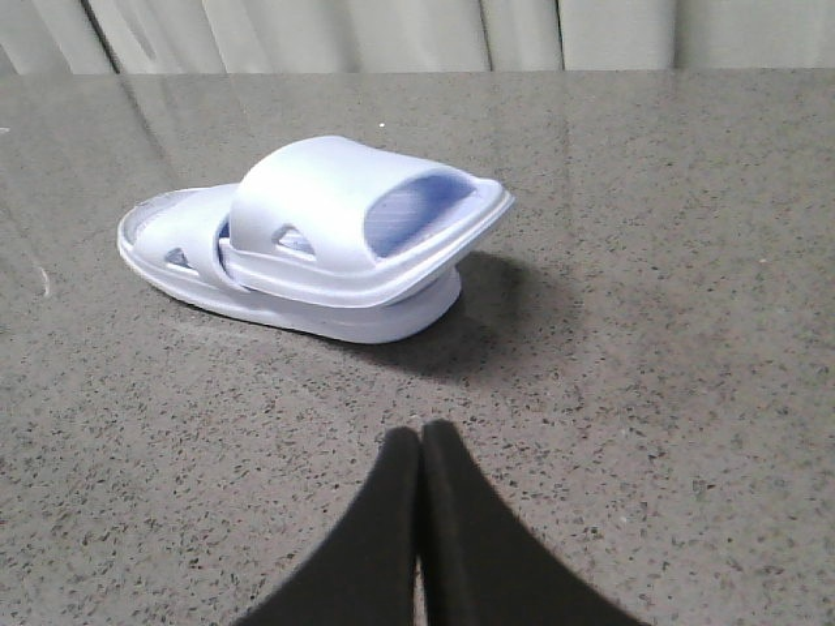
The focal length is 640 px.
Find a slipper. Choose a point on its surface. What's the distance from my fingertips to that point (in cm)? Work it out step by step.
Where the fingertips would meet: pixel (426, 472), depth ≈ 11.7 cm
Slipper: pixel (341, 238), depth ≈ 27.0 cm
Forward = object depth − fingertip depth = 27.0 − 11.7 = 15.3 cm
Right of the fingertips ≈ -3.5 cm
Down from the fingertips ≈ -5.8 cm
Distance = √(forward² + right² + down²) = √(15.3² + (-3.5)² + (-5.8)²) = 16.7 cm
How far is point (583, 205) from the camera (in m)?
0.403
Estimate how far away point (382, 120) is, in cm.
58.5
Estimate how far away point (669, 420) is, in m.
0.263
